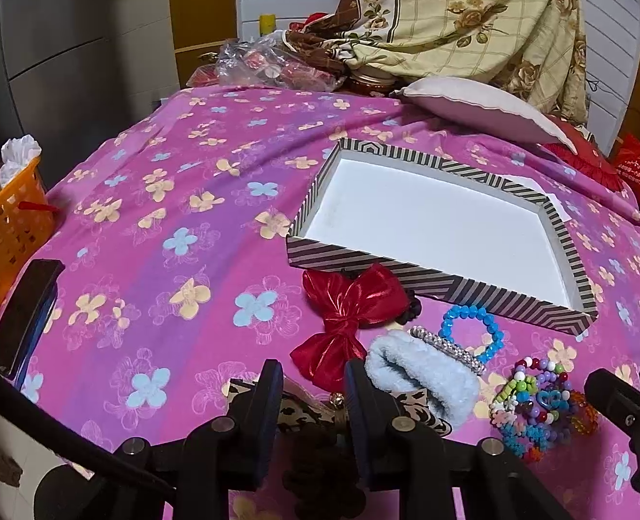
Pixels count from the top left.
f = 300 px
What is the Euclidean distance between the striped box at column 441, row 279 and the dark scrunchie at column 320, row 480? 17.7 cm.
Report the depth value at the white pillow at column 480, row 102. 47.4 cm.
How far is the striped box at column 441, row 279 from me, looking through this camera? 23.2 cm.
i need the depth for the dark scrunchie at column 320, row 480 13.0 cm.
Judging from the image, how far is the red bow at column 349, row 315 from the surface at column 69, row 207? 47.8 cm.
Say the depth of the red bow at column 349, row 315. 21.9 cm.
Along the viewing direction, how far away is the surface at column 295, row 422? 16.0 cm.
